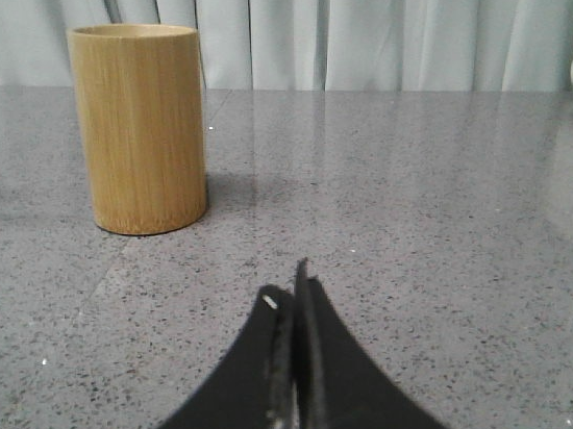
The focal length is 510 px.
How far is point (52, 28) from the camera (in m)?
0.745
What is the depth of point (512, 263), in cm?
31.3
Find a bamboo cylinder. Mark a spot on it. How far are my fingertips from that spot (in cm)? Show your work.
Where the fingertips would meet: pixel (295, 322), depth ≈ 11.7 cm
Bamboo cylinder: pixel (135, 73), depth ≈ 30.7 cm
Forward = object depth - fingertip depth = 30.7 - 11.7 = 19.0 cm
Right of the fingertips ≈ -9.0 cm
Down from the fingertips ≈ -9.7 cm
Straight-line distance = √(forward² + right² + down²) = √(19.0² + (-9.0)² + (-9.7)²) = 23.2 cm
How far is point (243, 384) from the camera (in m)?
0.075
